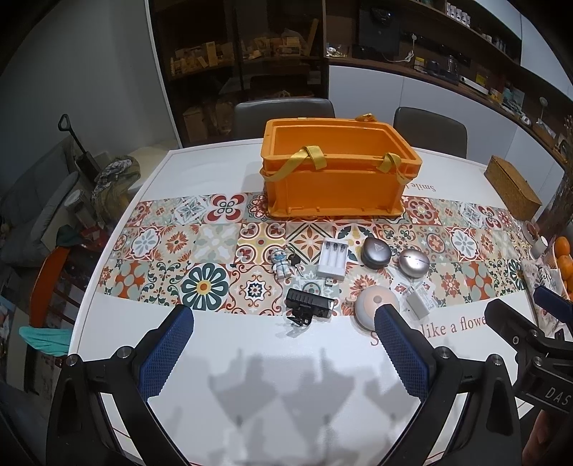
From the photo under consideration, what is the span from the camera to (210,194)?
0.518 m

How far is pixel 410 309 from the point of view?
314mm

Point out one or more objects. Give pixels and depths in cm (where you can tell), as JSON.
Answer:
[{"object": "orange crate", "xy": [337, 172], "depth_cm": 35.1}, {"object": "sofa", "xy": [32, 201]}]

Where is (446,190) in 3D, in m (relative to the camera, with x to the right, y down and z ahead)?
(0.469, -0.154, 0.499)

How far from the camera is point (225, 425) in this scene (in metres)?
0.223

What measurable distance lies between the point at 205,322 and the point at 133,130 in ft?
5.738

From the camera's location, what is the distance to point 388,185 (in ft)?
1.230

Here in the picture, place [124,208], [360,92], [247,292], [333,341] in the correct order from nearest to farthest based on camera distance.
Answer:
[333,341] → [247,292] → [360,92] → [124,208]

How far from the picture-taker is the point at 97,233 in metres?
1.230

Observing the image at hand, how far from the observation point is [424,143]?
648 millimetres

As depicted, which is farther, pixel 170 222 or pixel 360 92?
pixel 360 92

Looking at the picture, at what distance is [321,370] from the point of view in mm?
272

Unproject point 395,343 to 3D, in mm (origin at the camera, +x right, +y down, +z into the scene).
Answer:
(50, 45, 83)

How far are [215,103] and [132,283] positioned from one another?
1.138 meters

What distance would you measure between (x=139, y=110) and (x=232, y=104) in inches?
32.08

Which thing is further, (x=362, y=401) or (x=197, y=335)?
(x=197, y=335)

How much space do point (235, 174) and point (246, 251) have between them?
26.4 cm

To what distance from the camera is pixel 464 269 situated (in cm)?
34.6
